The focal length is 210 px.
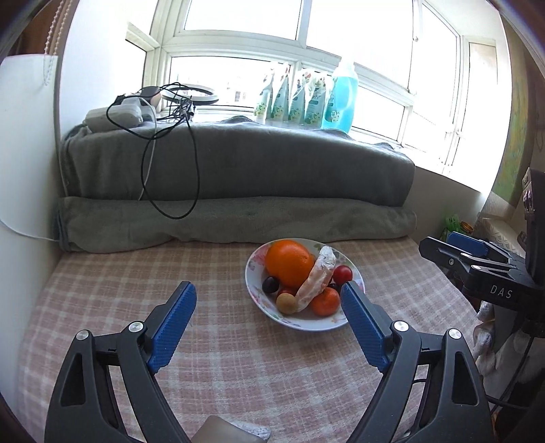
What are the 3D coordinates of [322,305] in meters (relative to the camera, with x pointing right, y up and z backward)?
(0.071, -0.104, -0.254)

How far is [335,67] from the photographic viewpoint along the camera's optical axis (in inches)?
34.52

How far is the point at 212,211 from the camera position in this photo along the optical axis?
0.350 meters

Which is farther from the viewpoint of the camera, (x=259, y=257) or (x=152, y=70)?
(x=152, y=70)

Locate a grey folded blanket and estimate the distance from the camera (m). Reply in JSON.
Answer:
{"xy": [238, 164], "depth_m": 0.357}

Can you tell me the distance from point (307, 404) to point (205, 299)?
196 mm

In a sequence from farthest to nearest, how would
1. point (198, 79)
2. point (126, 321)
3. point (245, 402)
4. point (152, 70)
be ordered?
point (198, 79), point (152, 70), point (126, 321), point (245, 402)

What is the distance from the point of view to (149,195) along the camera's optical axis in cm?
34.6

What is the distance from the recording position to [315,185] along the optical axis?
0.415 m

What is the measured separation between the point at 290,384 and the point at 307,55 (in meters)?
1.271

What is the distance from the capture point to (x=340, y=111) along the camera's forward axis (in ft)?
2.102

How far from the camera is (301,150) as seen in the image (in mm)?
369

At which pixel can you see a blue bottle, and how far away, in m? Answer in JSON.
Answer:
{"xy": [340, 98], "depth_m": 0.622}

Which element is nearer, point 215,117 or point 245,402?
point 245,402

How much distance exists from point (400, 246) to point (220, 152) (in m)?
0.466

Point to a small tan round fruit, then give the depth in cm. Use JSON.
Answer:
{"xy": [285, 303], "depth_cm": 25.3}

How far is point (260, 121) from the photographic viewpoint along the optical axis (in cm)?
69.1

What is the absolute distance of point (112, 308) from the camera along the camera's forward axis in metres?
0.219

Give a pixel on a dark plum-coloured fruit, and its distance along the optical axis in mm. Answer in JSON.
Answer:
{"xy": [270, 285], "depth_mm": 275}

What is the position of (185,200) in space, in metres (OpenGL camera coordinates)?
(-0.154, 0.049, -0.369)

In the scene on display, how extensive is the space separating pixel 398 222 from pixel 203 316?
1.572 ft
